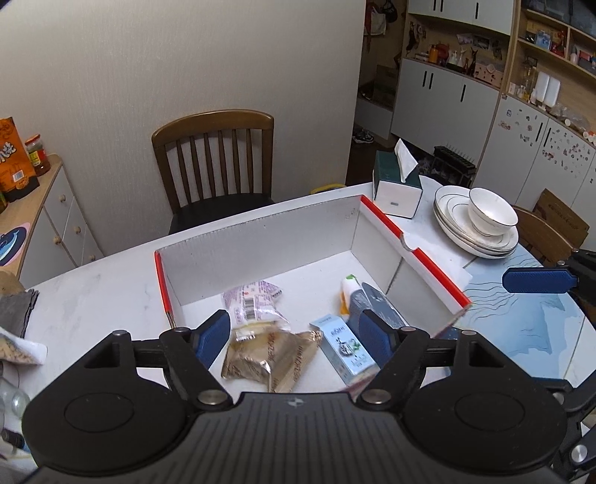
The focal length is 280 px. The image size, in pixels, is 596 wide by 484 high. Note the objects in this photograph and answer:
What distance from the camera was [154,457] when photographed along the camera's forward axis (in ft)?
0.118

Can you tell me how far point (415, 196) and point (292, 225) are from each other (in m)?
0.271

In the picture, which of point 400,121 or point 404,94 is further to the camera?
point 400,121

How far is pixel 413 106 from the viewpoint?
2107mm

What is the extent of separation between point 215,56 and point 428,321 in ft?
3.318

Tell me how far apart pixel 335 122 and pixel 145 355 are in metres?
1.339

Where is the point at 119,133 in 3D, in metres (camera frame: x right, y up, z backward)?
(-0.622, 0.406, -0.787)

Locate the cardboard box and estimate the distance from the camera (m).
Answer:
(260,242), 0.351 m

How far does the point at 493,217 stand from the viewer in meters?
0.436

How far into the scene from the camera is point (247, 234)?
33.4 cm

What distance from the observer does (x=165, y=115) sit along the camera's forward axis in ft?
2.765

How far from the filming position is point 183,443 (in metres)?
0.041

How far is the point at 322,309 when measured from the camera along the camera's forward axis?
14.46 inches

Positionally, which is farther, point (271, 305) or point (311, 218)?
point (311, 218)

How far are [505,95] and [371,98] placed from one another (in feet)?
4.873

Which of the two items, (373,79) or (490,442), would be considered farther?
(373,79)

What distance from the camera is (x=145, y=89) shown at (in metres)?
0.741

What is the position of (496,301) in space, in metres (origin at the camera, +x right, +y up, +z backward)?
(0.343, -0.090, -0.377)
